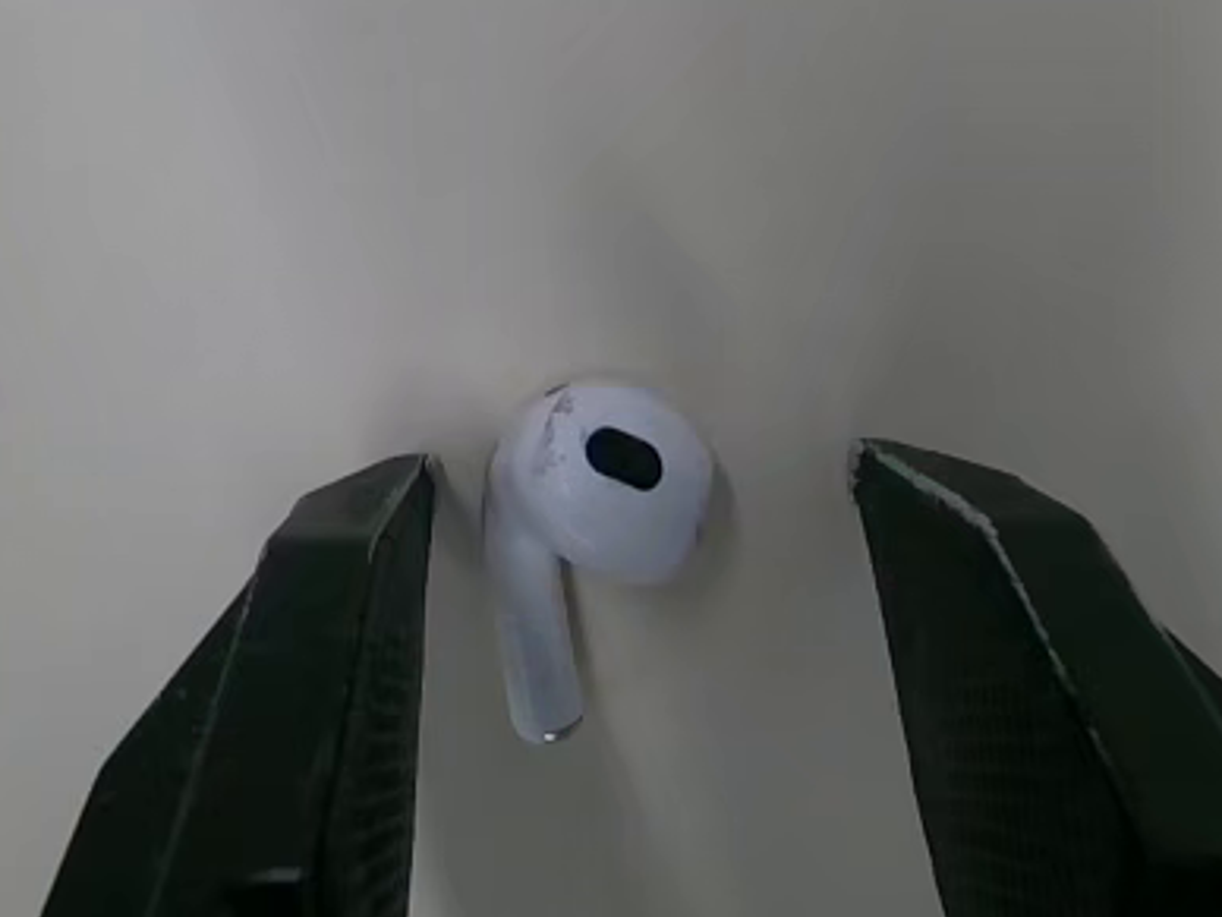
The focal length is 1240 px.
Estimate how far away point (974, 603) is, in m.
0.075
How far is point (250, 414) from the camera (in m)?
0.101
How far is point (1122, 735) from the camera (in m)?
0.062
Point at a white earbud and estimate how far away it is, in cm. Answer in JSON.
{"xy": [596, 474], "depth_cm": 9.6}
